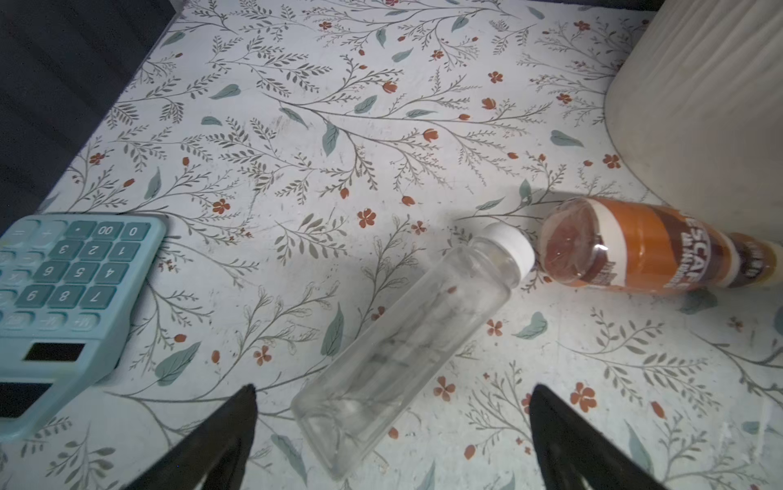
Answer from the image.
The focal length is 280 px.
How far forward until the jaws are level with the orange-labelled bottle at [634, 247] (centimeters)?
8.0
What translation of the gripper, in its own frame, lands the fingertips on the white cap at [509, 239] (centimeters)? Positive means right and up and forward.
7.5, 1.5, 9.1
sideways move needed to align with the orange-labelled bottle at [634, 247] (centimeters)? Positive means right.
14.4
